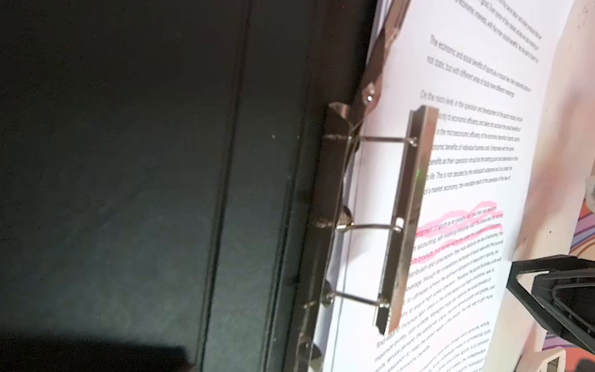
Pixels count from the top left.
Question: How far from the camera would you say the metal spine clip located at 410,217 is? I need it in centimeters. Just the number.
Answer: 10.9

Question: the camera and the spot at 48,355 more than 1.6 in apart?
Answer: Yes

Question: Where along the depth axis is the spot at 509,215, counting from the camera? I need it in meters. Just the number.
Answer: 0.264

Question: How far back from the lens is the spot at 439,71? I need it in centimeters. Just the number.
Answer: 14.6

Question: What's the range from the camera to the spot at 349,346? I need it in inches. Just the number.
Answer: 5.9

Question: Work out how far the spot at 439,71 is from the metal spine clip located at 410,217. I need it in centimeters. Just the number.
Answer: 7.0

